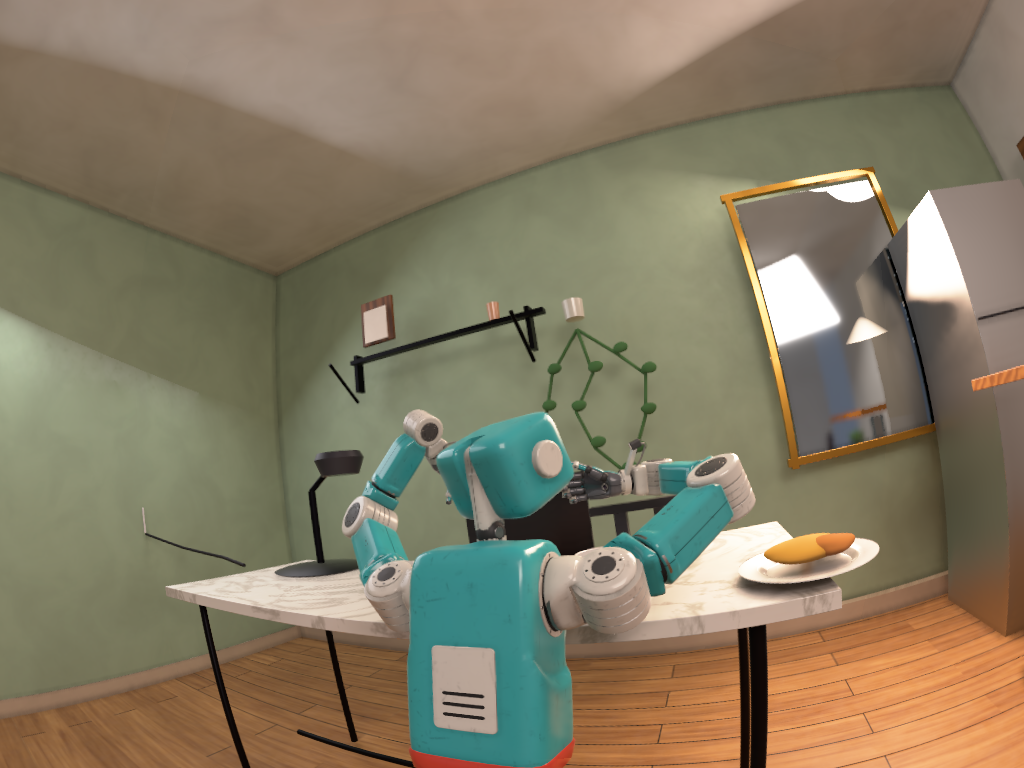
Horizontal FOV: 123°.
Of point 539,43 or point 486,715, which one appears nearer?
point 486,715

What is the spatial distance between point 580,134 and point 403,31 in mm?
1162

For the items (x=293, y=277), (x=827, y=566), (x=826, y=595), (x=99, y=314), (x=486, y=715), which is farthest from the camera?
(x=293, y=277)

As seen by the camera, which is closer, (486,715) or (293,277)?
(486,715)

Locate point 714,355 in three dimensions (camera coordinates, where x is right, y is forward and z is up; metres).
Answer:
(0.954, 2.116, 0.134)

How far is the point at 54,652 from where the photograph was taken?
1.265 metres

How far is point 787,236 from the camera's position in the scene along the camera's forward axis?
6.333 feet

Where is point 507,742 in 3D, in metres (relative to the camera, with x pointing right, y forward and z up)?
(-0.005, 0.408, -0.379)

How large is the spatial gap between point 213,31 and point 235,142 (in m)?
0.712

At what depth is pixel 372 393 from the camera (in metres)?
2.839

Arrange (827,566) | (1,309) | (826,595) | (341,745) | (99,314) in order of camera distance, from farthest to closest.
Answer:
(99,314) > (1,309) > (341,745) > (827,566) > (826,595)

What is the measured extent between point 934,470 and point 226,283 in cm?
433.8

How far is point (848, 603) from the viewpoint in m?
1.660

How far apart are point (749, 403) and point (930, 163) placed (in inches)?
70.56

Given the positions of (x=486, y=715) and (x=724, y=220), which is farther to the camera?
(x=724, y=220)

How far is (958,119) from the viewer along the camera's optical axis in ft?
5.293

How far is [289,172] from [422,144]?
2.466 feet

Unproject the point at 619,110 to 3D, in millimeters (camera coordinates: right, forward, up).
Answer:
(559, 2168, 1423)

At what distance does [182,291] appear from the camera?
252.8cm

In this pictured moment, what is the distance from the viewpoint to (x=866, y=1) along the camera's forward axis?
49.16 inches

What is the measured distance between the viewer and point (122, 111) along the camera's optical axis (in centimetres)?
140.5

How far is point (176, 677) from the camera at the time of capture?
1.851m

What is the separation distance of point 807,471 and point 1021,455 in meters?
1.013
